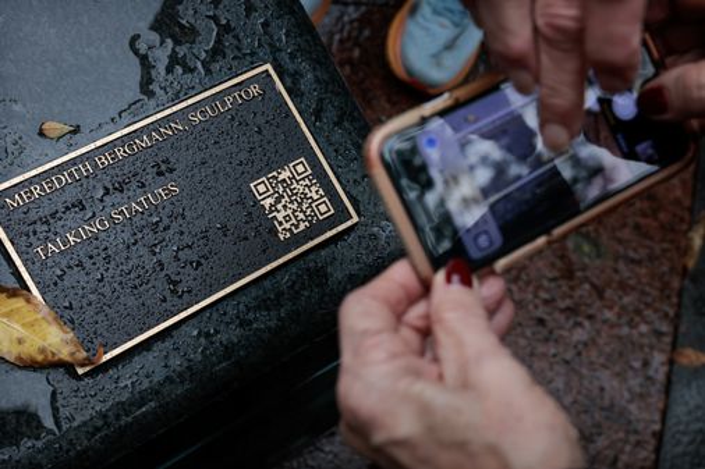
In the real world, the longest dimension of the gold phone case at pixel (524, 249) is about 5.5 in.
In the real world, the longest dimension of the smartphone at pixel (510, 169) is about 5.7 in.
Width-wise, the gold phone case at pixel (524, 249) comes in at 3.3 in.
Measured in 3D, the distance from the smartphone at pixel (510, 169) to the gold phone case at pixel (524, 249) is 1.5 in.
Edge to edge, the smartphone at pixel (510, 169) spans 3.2 in.
